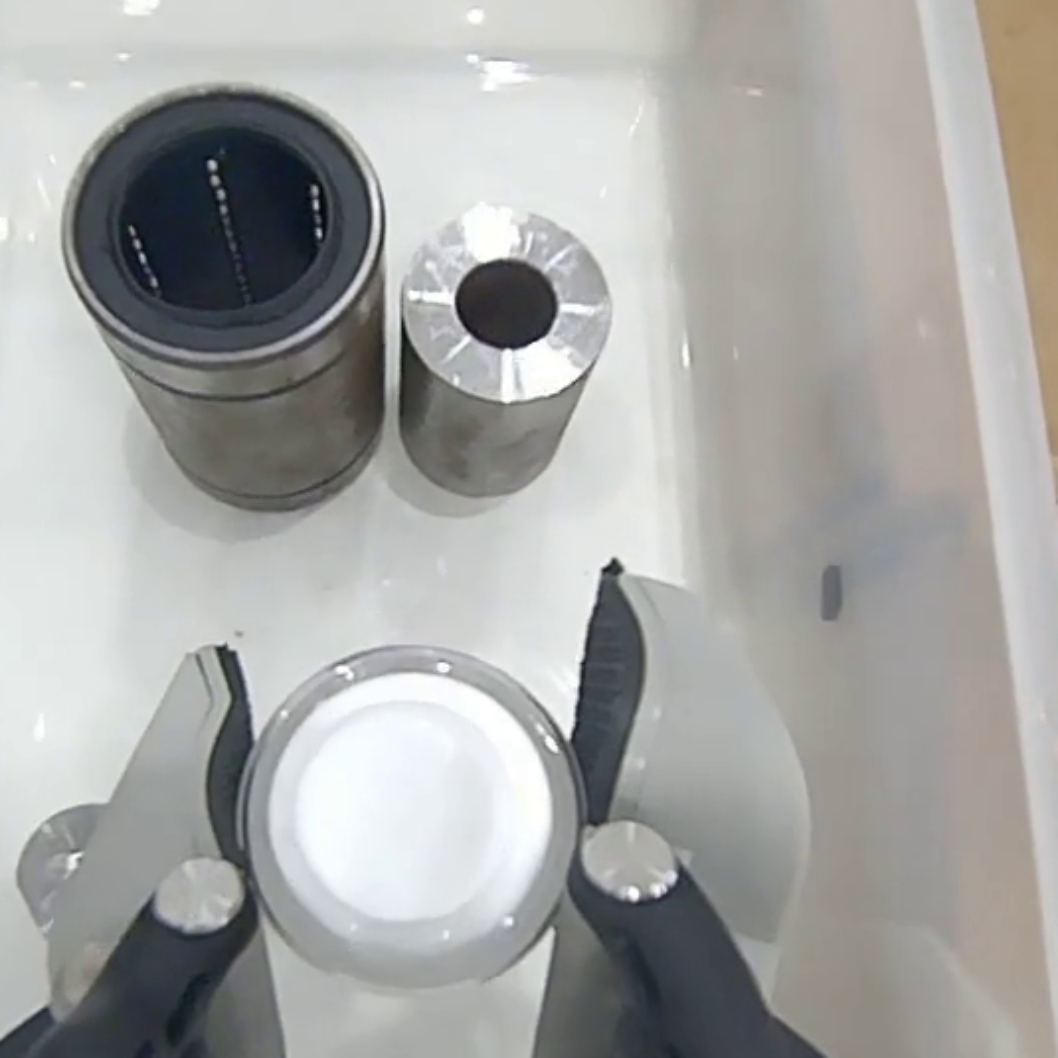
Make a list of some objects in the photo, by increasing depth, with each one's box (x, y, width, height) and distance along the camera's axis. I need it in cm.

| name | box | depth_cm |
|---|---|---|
| small metal part | [152, 858, 93, 79] | 8.8 |
| small metal part | [579, 821, 101, 83] | 8.9 |
| silver metal cylinder | [399, 204, 214, 292] | 17.9 |
| silver metal cylinder | [63, 87, 323, 423] | 18.7 |

